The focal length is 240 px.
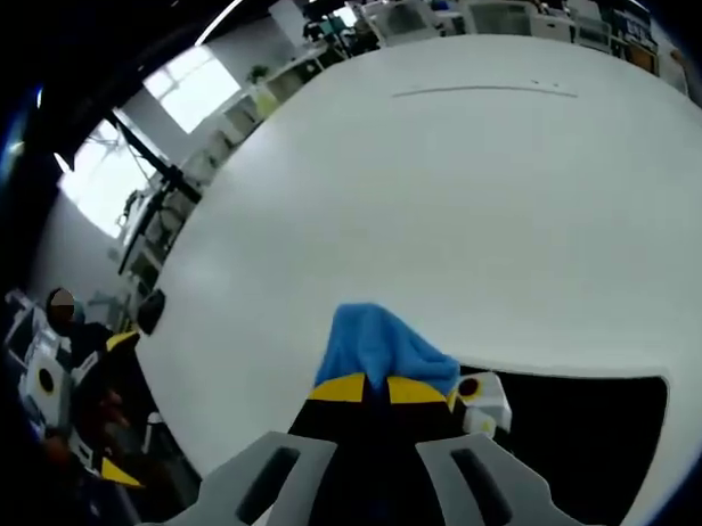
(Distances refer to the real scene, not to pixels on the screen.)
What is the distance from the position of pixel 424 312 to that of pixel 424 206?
87mm

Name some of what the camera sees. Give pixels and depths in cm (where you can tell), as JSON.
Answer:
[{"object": "black mirror", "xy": [579, 434]}, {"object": "round white table", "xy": [442, 195], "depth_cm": 17.8}, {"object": "blue cloth", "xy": [380, 340], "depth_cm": 11.0}, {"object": "tripod stand", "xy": [176, 174], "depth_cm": 61.7}]

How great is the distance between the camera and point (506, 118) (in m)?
0.192

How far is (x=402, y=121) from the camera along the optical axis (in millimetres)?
266

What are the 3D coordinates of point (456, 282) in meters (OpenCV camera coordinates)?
(0.066, 0.012, 0.140)

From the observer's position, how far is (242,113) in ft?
10.638

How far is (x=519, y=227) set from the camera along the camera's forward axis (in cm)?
13.5

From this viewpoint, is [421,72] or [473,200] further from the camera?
[421,72]

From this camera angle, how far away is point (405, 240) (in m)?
0.173

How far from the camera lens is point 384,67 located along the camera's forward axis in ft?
1.511

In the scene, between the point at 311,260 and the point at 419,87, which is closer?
the point at 311,260

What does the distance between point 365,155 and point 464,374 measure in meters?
0.238

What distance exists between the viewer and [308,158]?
315mm

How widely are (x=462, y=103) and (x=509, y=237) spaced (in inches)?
8.78

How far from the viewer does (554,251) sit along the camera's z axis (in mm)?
115

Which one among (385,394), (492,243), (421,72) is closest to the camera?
(385,394)

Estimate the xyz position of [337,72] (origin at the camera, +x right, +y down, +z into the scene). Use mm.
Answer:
(-56, -659, 637)

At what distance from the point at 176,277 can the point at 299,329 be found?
33.8cm
